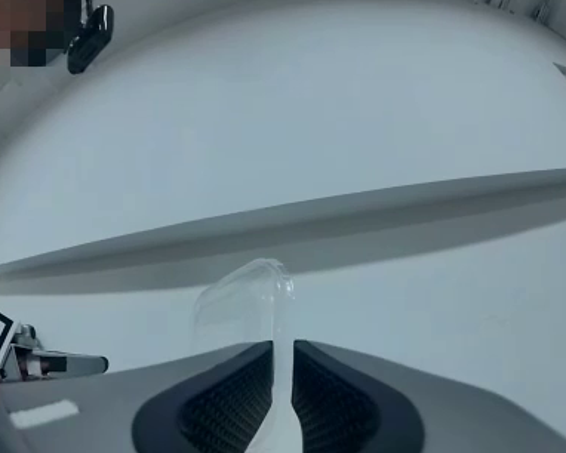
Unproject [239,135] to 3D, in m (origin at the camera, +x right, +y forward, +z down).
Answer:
(-0.137, 0.671, -0.286)

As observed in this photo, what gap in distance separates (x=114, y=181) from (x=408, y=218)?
1032 millimetres

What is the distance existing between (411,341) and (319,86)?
33.35 inches

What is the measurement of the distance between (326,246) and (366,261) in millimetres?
132

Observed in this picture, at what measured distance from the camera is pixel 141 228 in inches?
25.42

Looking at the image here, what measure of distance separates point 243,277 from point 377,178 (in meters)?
0.500

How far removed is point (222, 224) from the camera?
27.00 inches

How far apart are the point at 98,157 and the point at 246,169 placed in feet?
2.217

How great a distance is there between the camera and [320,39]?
78.3 centimetres

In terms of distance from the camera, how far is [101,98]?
2.887 ft

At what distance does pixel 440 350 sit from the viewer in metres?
0.499

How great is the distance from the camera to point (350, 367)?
7.5 centimetres

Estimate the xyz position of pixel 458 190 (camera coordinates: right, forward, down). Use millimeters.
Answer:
(553, 596, -120)

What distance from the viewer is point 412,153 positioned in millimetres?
562

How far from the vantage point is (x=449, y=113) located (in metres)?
0.583

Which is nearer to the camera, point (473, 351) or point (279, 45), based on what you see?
point (473, 351)

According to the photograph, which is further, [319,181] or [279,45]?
[279,45]

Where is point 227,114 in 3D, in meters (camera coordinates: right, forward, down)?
(-0.187, 0.703, -0.377)

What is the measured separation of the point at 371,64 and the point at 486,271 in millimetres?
817

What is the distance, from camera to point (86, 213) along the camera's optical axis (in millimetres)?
707

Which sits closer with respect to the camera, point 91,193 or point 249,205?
point 249,205
